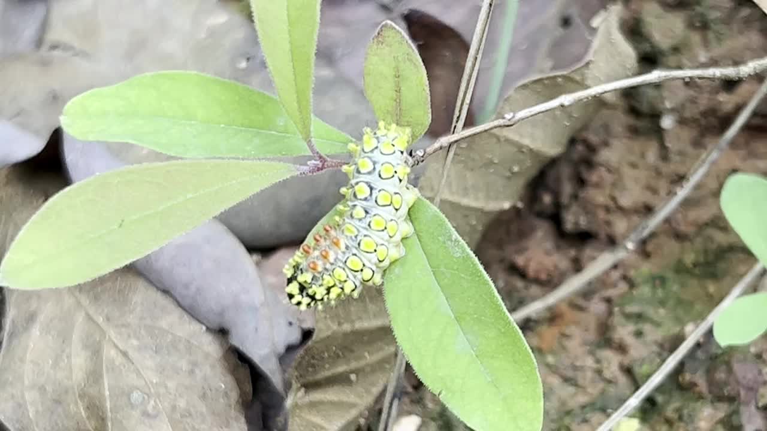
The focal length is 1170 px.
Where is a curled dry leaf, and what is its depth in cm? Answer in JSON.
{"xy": [215, 290], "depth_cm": 20.7}
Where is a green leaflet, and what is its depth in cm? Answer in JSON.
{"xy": [192, 119], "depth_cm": 18.7}
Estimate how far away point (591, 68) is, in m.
0.22
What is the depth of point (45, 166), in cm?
21.3
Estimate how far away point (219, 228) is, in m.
0.21
